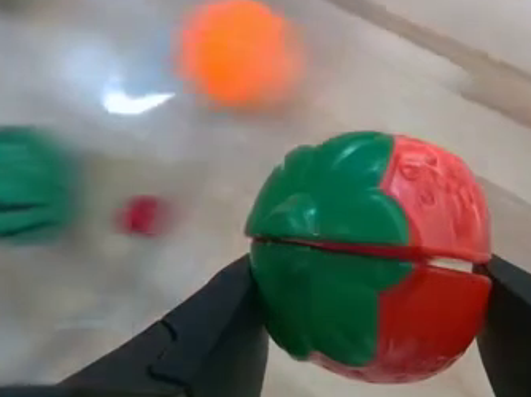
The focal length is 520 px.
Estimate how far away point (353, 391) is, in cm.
25.4
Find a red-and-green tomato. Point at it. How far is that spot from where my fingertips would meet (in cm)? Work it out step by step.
Where the fingertips would meet: pixel (381, 274), depth: about 10.9 cm
Red-and-green tomato: pixel (369, 210), depth: about 8.1 cm
Forward = object depth - fingertip depth = 8.1 - 10.9 = -2.8 cm
Right of the fingertips: about -0.5 cm
Down from the fingertips: about -1.5 cm
Distance = sqrt(forward^2 + right^2 + down^2) = sqrt((-2.8)^2 + (-0.5)^2 + (-1.5)^2) = 3.2 cm
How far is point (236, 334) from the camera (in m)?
0.074
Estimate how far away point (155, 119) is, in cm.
29.2
